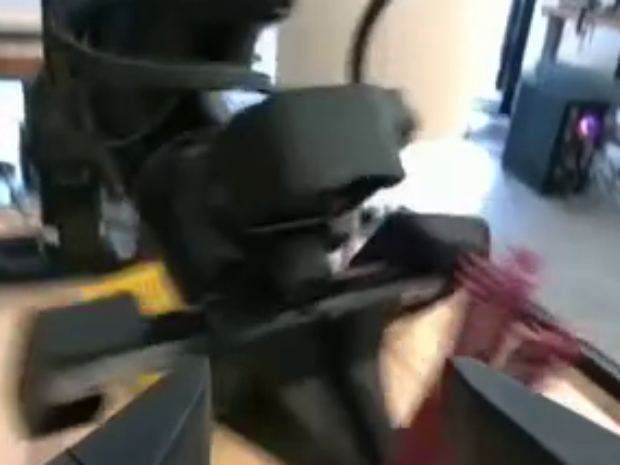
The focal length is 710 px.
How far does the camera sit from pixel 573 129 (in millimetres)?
3641

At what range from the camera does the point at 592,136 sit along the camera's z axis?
3.681 m

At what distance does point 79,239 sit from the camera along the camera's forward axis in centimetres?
62.4

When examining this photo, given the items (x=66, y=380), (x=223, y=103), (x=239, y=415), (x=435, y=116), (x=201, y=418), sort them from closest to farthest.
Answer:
(x=201, y=418) → (x=66, y=380) → (x=239, y=415) → (x=223, y=103) → (x=435, y=116)

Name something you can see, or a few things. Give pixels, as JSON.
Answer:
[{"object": "cable", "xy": [439, 431]}]

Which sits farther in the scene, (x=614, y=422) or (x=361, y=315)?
(x=614, y=422)

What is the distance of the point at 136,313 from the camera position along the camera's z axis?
209 mm

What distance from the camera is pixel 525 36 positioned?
413.2 cm

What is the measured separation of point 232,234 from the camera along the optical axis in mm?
240

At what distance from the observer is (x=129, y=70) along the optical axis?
25.4cm

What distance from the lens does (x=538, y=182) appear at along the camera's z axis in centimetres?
374.4

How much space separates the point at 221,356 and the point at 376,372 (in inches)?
2.15

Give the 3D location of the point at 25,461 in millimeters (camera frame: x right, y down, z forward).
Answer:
(-175, 141, 418)

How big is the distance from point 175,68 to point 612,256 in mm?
3133

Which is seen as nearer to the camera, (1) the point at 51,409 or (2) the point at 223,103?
(1) the point at 51,409

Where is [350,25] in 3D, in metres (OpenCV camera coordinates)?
(0.026, -0.136, 0.480)

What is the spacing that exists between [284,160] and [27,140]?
17.12 inches

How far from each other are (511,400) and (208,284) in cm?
16.0
